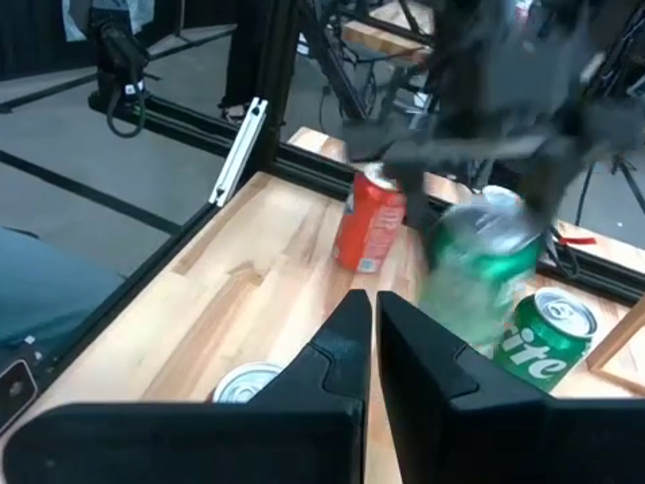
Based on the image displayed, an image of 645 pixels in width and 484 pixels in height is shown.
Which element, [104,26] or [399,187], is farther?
[104,26]

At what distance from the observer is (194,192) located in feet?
6.565

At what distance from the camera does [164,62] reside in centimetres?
304.7

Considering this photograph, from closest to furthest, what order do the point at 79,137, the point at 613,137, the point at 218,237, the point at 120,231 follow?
the point at 613,137 < the point at 218,237 < the point at 120,231 < the point at 79,137

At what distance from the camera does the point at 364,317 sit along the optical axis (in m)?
0.087

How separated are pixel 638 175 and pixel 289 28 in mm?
3920

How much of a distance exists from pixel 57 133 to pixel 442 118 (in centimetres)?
231.8

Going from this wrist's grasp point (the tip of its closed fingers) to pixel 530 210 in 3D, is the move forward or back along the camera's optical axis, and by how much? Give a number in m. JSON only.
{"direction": "forward", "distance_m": 0.172}

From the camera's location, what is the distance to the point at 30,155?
1933mm

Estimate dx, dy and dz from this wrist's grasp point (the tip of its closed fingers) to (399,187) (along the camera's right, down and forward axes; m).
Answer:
(0.035, -0.053, 0.173)

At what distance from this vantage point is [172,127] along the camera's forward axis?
26.51 inches

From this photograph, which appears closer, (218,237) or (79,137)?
(218,237)

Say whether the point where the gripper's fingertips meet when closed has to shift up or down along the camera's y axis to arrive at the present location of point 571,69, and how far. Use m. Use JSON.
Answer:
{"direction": "up", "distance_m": 0.107}

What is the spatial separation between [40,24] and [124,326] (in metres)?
2.650

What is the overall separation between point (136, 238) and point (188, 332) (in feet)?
4.641

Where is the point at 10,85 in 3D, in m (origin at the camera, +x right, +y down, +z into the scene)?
(-1.651, -0.829, 2.349)

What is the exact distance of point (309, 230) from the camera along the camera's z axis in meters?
0.564

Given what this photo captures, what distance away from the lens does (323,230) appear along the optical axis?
57.1 centimetres

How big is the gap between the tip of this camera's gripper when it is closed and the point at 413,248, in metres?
0.488

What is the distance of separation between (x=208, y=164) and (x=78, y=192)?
0.608 meters

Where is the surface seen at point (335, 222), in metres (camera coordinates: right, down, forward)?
(0.018, -0.026, 0.591)

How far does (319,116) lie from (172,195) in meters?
1.033

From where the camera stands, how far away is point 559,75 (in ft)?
0.716

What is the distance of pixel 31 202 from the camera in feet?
5.628

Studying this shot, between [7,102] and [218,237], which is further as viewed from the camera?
[7,102]

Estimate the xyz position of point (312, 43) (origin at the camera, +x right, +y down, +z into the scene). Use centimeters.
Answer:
(-1.1, -23.8, 52.3)

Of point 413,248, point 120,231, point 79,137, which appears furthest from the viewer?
point 79,137
